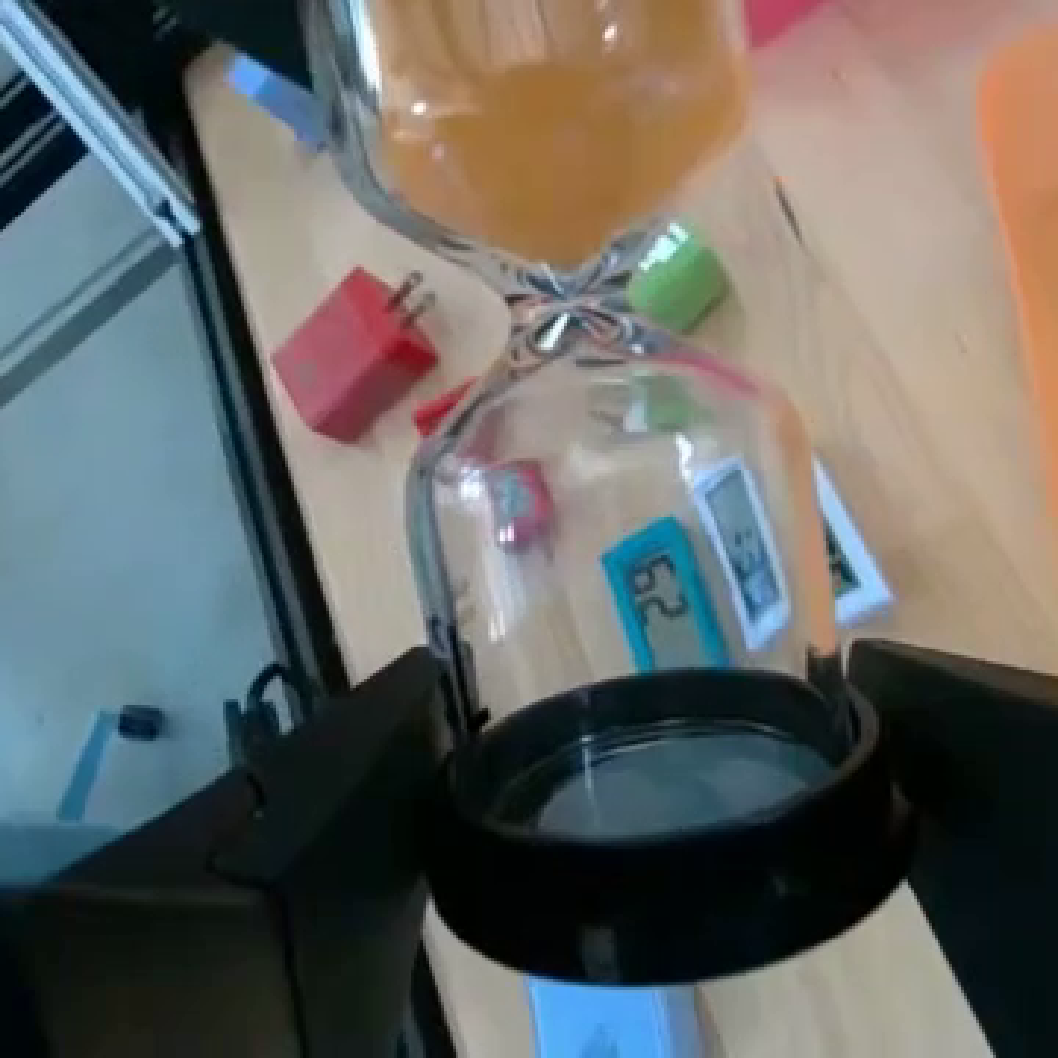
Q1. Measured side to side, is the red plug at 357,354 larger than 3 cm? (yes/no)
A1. yes

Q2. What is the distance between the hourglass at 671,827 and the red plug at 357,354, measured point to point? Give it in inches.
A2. 13 in or so.

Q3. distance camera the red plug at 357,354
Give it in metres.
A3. It's roughly 0.38 m from the lens.

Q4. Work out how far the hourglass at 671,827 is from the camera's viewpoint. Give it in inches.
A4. Approximately 3 in.

